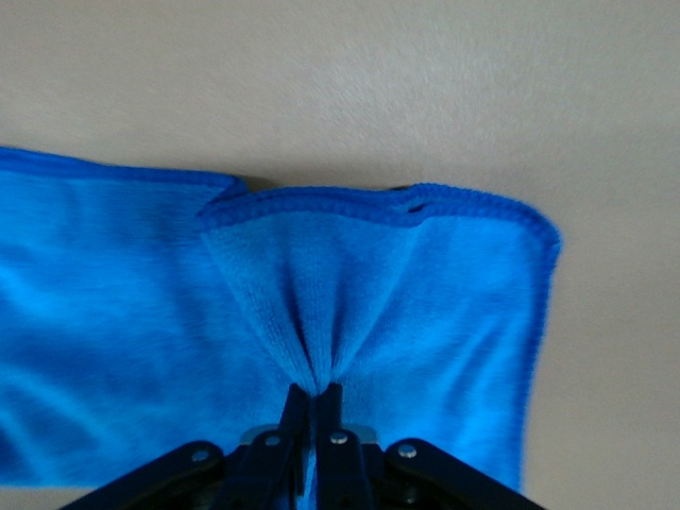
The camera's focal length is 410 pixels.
- How far from the camera would you say the point at column 56, row 45 is?
[A] 14.4 centimeters
[B] 8.0 centimeters
- A
- Okay, how far behind the point at column 35, row 117 does the point at column 37, row 426 sit?
[A] 2.6 centimeters
[B] 1.6 centimeters
[C] 0.6 centimeters
[D] 1.0 centimeters
- A
- How far does the camera sit from the point at column 209, row 216?
[A] 15.4 centimeters
[B] 8.7 centimeters
[C] 27.5 centimeters
[D] 49.1 centimeters
- A
- From where this photo was taken, how far away is the point at column 584, row 205?
[A] 56.6 centimeters
[B] 16.5 centimeters
[C] 8.9 centimeters
[D] 30.5 centimeters
- B
- What's the distance to the point at column 176, row 275 from the camera position?
[A] 16.3 centimeters
[B] 54.7 centimeters
[C] 8.9 centimeters
[D] 29.8 centimeters
- A
- What is the distance between the camera and the point at column 252, row 470?
[A] 5.2 centimeters
[B] 19.2 centimeters
[C] 10.0 centimeters
- C
- Find the real distance, not the image one, between the point at column 584, row 205 and the point at column 176, row 275.
[A] 16.6 centimeters
[B] 8.6 centimeters
[C] 32.2 centimeters
[D] 4.4 centimeters
- A
